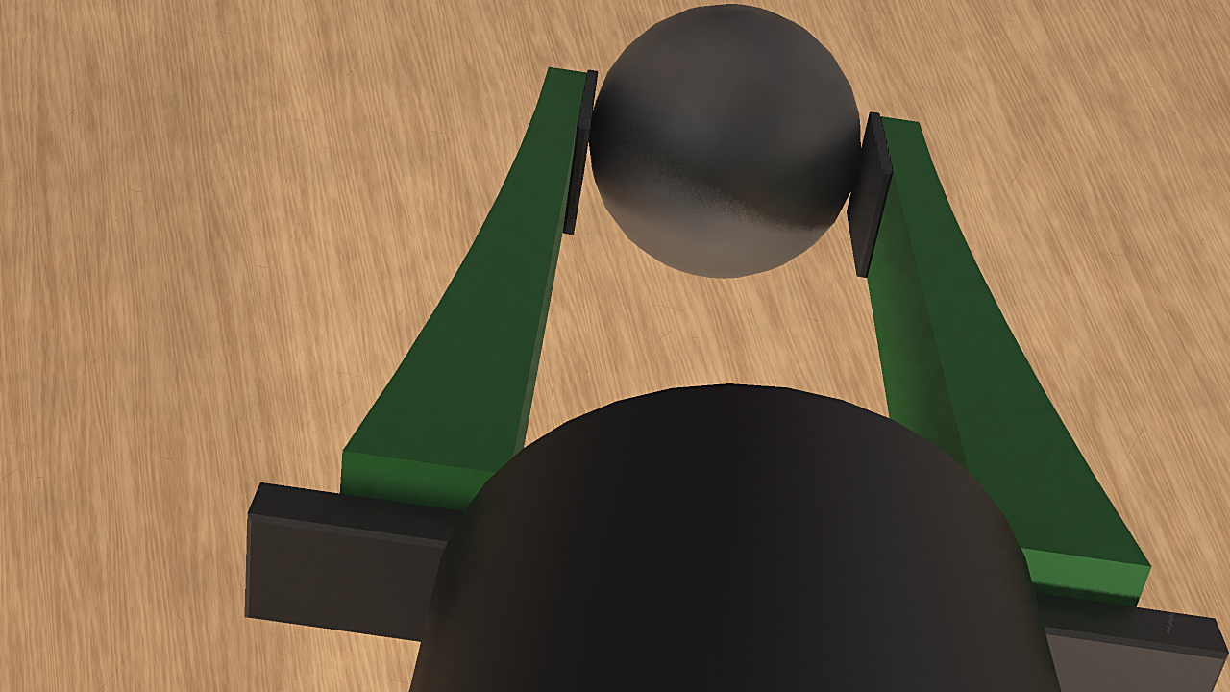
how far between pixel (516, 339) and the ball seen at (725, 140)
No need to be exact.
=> 7 cm.
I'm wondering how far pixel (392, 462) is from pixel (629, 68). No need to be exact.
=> 11 cm.
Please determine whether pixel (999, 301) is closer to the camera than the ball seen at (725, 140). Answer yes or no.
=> No.
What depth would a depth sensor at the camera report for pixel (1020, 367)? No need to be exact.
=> 19 cm.
